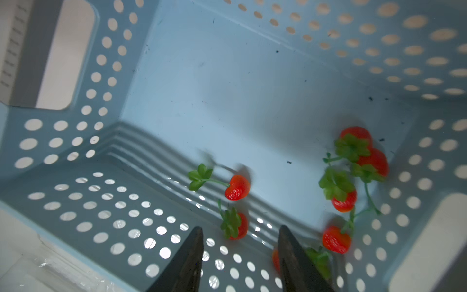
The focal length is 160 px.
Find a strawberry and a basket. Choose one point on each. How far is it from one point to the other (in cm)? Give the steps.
Strawberry: at (336, 241), depth ≈ 15.5 cm
Basket: at (234, 85), depth ≈ 16.5 cm
Difference across the image ≈ 17.1 cm
Depth difference = 16.5 - 15.5 = 1.0 cm
Straight-line distance = sqrt(difference across the image^2 + depth difference^2) = sqrt(17.1^2 + 1.0^2) = 17.1 cm
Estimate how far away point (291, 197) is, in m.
0.166
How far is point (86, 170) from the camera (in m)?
0.169
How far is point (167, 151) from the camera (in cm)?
17.9
